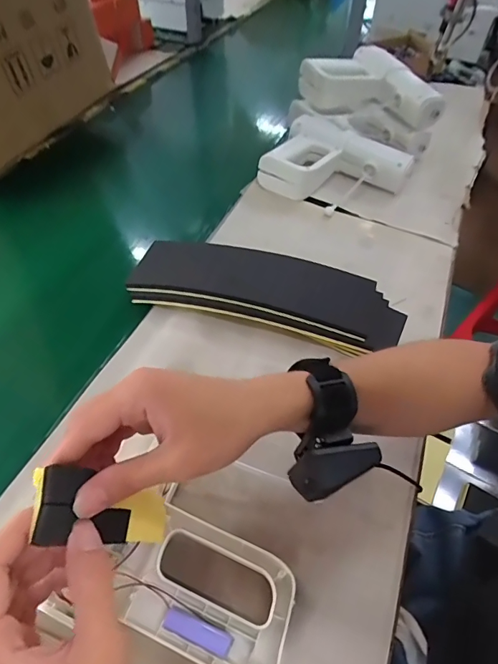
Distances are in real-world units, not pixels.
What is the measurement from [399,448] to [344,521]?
0.09m

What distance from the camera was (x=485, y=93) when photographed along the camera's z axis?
1.07m

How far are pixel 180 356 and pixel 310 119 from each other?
50.0cm

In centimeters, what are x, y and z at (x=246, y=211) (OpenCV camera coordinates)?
(-0.4, -18.3, 67.1)

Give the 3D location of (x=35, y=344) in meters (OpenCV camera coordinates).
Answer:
(-0.510, 0.030, 1.048)

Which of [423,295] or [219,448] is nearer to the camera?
[219,448]

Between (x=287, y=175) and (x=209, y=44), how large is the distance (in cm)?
76.4

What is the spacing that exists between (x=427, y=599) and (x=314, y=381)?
284 mm

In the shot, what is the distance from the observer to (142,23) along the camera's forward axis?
1.11m

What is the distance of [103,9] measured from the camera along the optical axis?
1.03 meters

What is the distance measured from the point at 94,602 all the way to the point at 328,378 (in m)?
0.19

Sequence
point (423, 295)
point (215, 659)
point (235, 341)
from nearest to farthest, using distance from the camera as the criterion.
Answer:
1. point (215, 659)
2. point (235, 341)
3. point (423, 295)

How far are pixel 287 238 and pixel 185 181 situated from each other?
49.64 inches

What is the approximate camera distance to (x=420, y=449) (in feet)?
1.38

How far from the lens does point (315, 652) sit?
12.63 inches

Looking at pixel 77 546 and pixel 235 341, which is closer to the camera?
pixel 77 546

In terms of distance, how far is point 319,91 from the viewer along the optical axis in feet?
2.63

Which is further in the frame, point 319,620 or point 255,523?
point 255,523

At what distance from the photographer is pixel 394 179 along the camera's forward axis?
74.0 cm

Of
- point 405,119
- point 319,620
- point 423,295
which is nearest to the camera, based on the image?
point 319,620

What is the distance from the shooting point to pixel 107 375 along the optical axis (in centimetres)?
49.2

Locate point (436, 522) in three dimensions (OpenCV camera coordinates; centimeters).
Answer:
(21.0, 21.4, 48.4)

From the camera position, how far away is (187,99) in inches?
53.46
